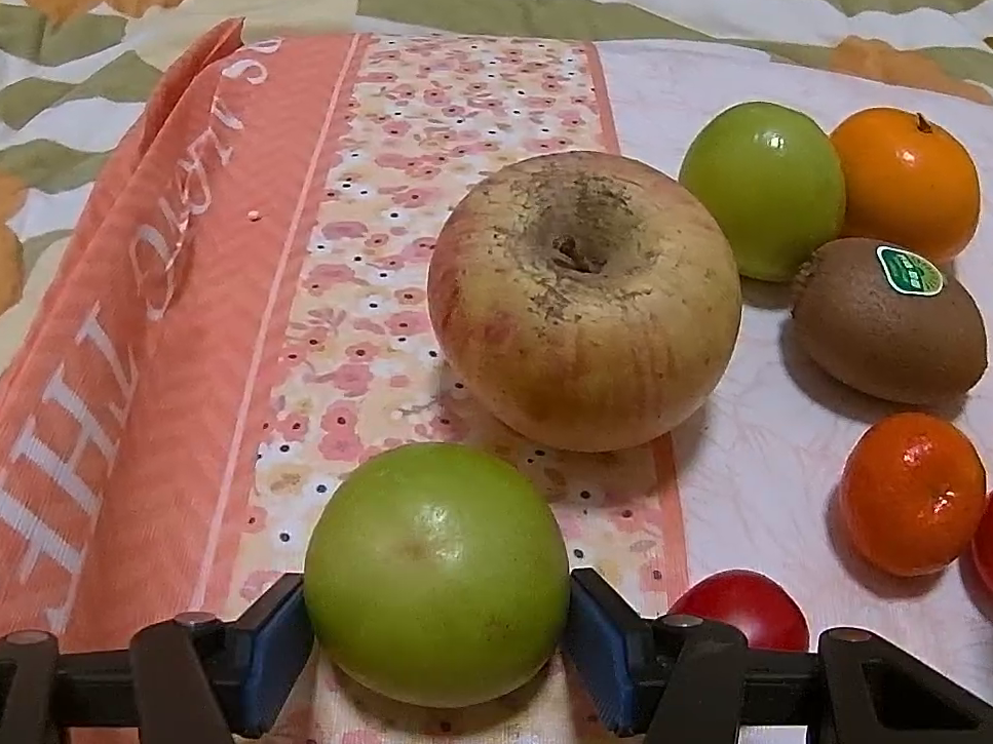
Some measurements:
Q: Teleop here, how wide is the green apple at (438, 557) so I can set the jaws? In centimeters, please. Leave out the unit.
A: 4.8
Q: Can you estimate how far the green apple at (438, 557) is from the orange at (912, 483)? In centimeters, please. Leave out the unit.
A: 11.1
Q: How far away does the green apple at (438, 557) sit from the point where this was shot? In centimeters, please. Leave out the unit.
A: 12.6
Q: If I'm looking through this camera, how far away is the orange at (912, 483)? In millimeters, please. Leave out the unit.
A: 151
